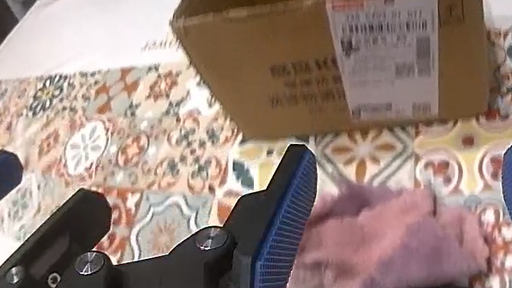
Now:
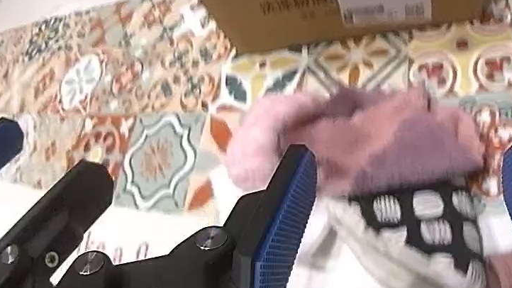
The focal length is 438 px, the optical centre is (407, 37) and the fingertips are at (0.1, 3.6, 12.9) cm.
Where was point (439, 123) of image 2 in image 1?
[444, 227]
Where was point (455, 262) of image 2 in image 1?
out of view
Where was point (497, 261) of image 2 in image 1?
out of view
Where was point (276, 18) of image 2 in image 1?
[284, 111]
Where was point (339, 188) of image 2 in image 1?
out of view
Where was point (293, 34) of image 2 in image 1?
[300, 125]
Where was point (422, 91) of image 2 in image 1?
[428, 191]
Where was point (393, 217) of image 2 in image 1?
out of view
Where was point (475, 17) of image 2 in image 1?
[481, 113]
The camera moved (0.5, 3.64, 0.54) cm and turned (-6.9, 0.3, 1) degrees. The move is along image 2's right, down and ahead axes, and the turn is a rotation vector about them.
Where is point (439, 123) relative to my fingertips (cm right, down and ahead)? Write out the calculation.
In image 1: (444, 227)
Lens distortion: too large to triangulate
Depth ≈ 26.4 cm
Right of the camera = (x - centre x) · depth / focal length = (439 - 407) · 26.4 / 438 = 1.9 cm
Down from the camera = (y - centre y) · depth / focal length = (123 - 37) · 26.4 / 438 = 5.2 cm
From the fingertips = (right, down, depth) - fingertips = (1.9, 5.2, 26.4) - (0.1, 3.6, 12.9) = (1.8, 1.6, 13.5) cm
If I closed now, would that point be between the fingertips? no
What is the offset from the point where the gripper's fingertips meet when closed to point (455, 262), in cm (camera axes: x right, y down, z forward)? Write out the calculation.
In image 1: out of view, so can't triangulate
Depth ≈ 20.6 cm
Right of the camera ≈ 2.5 cm
Down from the camera ≈ 11.7 cm
From the fingertips = (right, down, depth) - fingertips = (2.5, 11.7, 20.6) - (0.1, 3.6, 12.9) = (2.4, 8.1, 7.7) cm
If I closed now, would that point be between the fingertips? no
